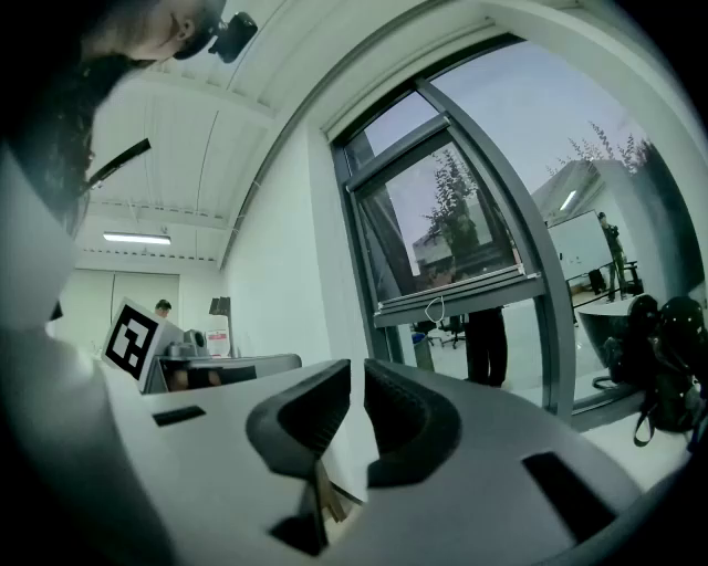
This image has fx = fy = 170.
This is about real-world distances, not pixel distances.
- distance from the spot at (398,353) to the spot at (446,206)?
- distance from the spot at (398,353) to the spot at (446,206) is roughly 83.0cm
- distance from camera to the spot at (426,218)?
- From the viewpoint of this photo, the spot at (426,218) is 73.5cm away.
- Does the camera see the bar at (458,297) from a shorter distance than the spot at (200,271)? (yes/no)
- Yes
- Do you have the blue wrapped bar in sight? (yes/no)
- No
